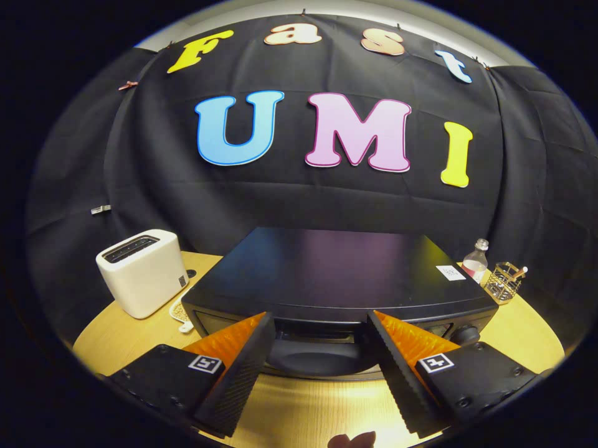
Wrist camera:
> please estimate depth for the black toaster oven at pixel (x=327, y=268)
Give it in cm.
21.0cm
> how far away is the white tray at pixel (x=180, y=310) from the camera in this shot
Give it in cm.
33.0cm
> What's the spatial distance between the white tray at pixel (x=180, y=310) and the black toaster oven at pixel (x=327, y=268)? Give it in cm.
33.4cm
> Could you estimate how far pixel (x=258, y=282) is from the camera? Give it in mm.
183mm
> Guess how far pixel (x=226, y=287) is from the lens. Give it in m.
0.175m
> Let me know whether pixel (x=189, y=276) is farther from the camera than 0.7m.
No
